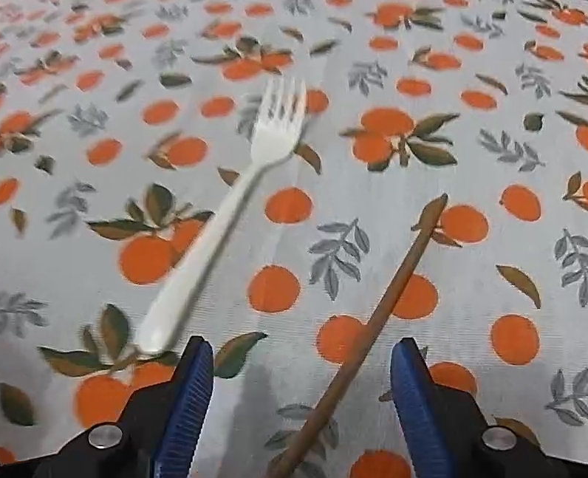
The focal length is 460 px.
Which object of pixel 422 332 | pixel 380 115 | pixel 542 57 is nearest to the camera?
pixel 422 332

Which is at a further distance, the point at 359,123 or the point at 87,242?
the point at 359,123

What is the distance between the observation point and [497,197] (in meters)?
0.199

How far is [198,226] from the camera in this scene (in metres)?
0.202

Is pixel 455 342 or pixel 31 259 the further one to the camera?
pixel 31 259

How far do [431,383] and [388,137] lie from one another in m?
0.156

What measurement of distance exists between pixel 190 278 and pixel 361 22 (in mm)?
224

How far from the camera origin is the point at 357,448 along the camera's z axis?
14.3 cm

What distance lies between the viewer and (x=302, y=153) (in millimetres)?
224

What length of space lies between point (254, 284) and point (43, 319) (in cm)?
9.8

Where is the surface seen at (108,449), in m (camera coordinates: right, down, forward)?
(-0.034, 0.038, 0.072)

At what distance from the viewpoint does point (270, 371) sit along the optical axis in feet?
0.530

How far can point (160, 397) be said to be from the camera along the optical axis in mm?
93

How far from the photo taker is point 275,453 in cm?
14.4

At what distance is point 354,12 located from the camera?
0.309 m

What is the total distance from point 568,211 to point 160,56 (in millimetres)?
274

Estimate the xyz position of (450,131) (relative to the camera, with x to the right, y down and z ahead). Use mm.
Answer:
(83, -57, 227)

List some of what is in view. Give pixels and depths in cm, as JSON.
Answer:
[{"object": "orange-print tablecloth", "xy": [527, 154], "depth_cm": 21.5}, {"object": "brown chopstick", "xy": [394, 287], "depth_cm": 17.8}, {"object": "white plastic fork", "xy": [230, 206], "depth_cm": 20.7}]
